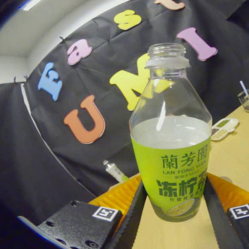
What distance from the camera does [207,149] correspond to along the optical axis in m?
0.09

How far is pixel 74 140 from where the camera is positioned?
36.89 inches

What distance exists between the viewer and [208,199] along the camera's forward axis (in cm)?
8.8

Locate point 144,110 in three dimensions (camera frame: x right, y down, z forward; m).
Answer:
(0.014, -0.011, 0.096)

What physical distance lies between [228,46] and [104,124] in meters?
1.00

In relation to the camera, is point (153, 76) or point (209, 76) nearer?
point (153, 76)

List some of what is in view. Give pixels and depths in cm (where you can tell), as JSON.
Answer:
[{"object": "small tube", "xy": [114, 171], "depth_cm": 63.2}, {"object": "clear plastic bottle", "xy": [171, 151]}]

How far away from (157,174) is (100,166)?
879 millimetres

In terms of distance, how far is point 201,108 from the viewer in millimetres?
85

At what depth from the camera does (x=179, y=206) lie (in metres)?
0.10

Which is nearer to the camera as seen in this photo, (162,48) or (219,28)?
(162,48)

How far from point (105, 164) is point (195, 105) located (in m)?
0.63

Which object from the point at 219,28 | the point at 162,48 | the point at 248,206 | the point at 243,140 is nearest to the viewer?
the point at 248,206

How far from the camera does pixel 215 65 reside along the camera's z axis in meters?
0.62

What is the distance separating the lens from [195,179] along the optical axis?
89 mm

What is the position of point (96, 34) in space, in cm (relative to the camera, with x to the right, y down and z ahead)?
(-30.0, -76.0, 83.0)

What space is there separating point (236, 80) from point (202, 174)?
0.86 metres

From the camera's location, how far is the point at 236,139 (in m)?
0.39
